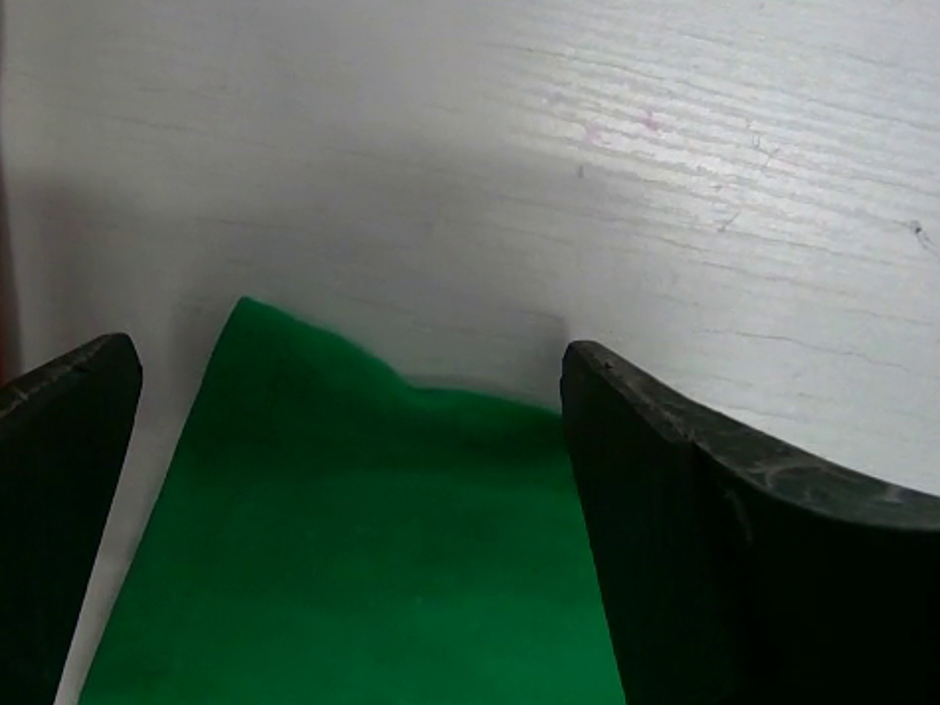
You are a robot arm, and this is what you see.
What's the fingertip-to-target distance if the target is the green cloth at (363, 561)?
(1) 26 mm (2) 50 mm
2
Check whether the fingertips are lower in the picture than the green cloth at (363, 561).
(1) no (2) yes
1
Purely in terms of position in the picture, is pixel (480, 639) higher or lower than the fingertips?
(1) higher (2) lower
2
